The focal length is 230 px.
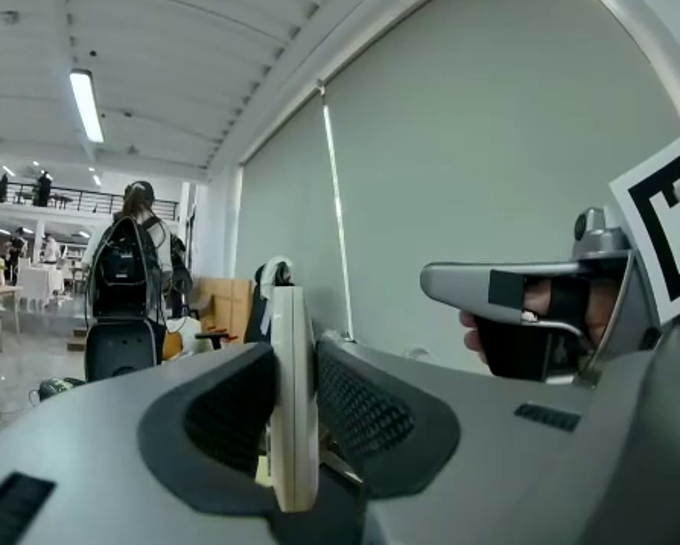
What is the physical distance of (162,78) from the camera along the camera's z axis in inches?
57.43

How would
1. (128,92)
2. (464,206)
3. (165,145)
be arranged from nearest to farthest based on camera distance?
(464,206) < (128,92) < (165,145)

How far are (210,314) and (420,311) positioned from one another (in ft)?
10.44

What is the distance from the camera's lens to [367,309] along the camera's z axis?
61.08 inches

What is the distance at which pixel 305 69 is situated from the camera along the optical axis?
1578 mm

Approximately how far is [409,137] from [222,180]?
3.13 metres

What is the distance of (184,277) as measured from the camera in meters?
3.29

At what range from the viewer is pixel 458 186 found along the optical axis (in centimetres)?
110.9

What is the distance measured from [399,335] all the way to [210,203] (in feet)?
12.26

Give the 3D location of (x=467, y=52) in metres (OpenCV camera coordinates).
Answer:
(0.793, -1.167, 0.891)

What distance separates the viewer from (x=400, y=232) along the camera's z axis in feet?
4.48

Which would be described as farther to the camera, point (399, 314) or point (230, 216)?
point (230, 216)

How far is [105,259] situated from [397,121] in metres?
1.84

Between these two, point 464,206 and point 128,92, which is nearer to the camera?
point 464,206

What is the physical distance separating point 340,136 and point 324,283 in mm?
1212

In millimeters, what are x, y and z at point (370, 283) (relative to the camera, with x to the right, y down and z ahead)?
(199, 76, 1536)

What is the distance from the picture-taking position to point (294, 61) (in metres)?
1.56

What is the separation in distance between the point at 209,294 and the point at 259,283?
2.22 meters

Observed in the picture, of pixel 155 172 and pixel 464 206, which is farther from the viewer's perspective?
pixel 155 172

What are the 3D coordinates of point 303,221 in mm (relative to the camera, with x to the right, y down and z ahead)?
(-326, -461, 2029)

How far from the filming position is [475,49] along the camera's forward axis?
85.7 centimetres

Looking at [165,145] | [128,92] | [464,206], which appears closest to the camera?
[464,206]

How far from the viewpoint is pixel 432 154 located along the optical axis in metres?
1.18
